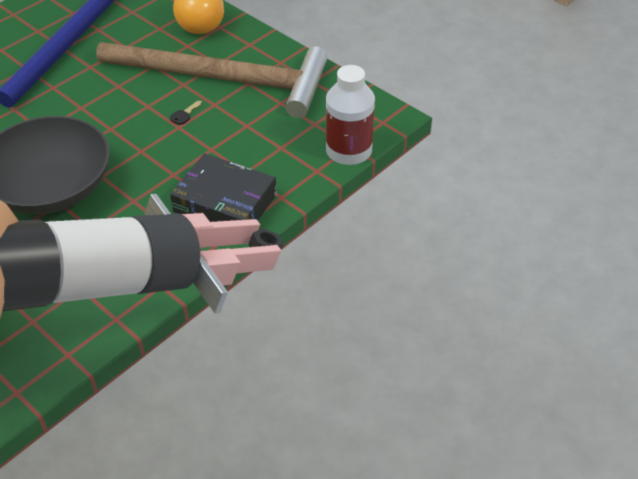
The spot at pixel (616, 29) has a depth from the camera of 2811mm.
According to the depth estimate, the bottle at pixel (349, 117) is 984mm from the camera.
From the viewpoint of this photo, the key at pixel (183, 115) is 1090mm away.
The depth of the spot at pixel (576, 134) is 2482mm.
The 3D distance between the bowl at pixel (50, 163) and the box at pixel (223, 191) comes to 218mm.
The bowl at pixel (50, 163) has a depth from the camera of 1033mm.
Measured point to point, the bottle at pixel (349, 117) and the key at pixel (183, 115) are 225mm apart.
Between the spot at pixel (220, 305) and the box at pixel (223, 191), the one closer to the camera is the spot at pixel (220, 305).
